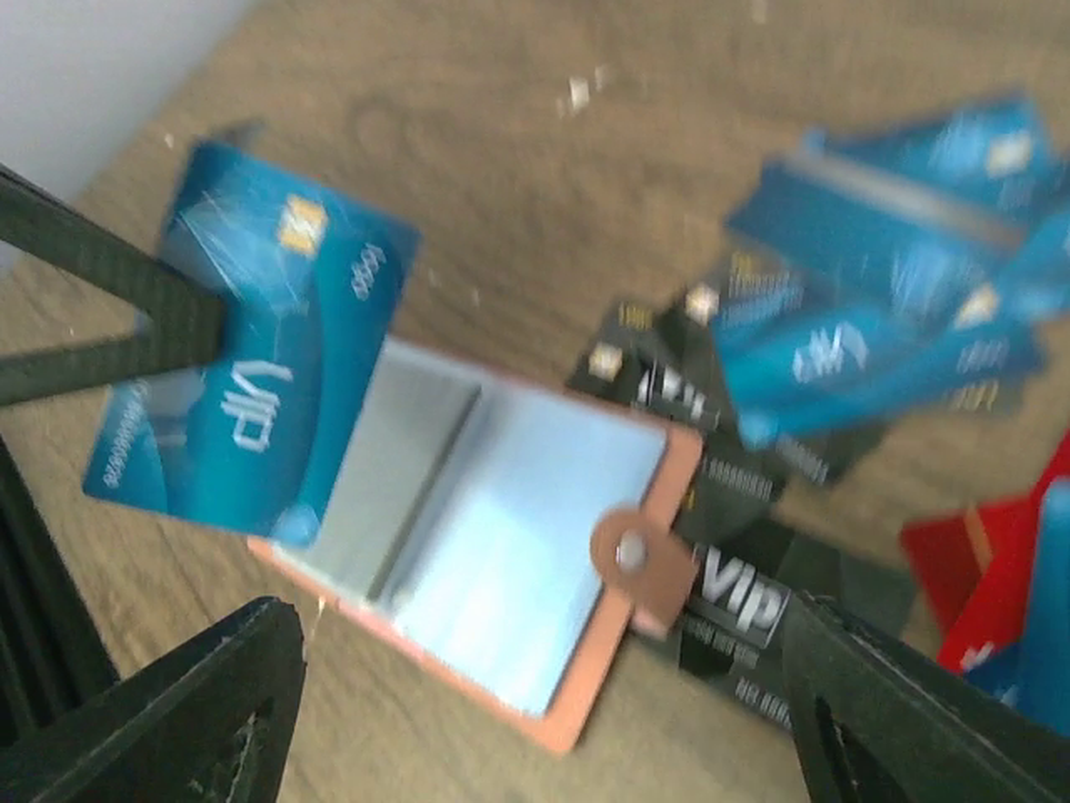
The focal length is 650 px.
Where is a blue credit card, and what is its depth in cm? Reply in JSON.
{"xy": [231, 444], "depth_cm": 14.9}
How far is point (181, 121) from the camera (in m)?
0.468
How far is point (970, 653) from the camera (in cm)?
16.1
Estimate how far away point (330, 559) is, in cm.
23.6
